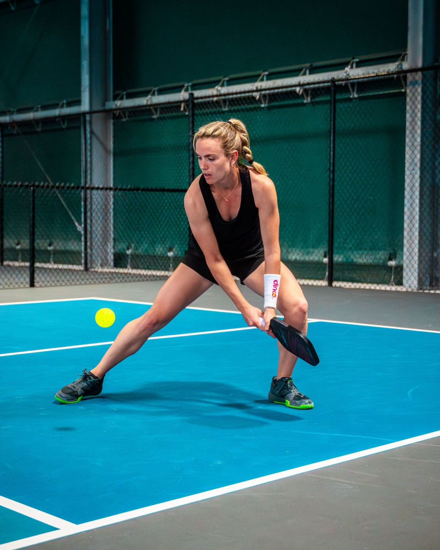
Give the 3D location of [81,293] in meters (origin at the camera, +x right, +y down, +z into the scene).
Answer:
(-1.75, 0.23, 9.81)

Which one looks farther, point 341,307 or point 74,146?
point 74,146

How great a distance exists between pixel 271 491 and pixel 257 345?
10.4 ft

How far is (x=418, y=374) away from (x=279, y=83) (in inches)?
306

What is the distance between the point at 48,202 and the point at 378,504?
13512 millimetres

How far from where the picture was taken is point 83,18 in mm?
14062

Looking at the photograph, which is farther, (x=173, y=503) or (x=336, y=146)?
(x=336, y=146)

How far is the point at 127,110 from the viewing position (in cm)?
1398

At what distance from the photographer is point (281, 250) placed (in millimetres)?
12203

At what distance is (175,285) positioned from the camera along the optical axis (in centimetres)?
402

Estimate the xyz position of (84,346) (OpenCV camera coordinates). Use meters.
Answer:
(-1.01, 0.53, 5.79)

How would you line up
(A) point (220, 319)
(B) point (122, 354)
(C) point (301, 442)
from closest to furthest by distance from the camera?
(C) point (301, 442) < (B) point (122, 354) < (A) point (220, 319)

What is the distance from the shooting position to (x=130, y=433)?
3.41 m

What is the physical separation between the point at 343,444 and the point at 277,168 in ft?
29.5

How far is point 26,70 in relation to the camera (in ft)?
53.1

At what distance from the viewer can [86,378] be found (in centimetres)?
409

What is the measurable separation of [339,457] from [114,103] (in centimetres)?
1201

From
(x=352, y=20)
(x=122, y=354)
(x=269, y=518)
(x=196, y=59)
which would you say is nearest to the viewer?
(x=269, y=518)

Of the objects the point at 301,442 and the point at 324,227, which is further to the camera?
the point at 324,227

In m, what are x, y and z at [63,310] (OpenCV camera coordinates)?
(-1.60, 0.37, 7.98)

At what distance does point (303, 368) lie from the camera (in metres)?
4.95

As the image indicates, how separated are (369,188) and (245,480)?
8.44 m

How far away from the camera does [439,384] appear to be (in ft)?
14.6
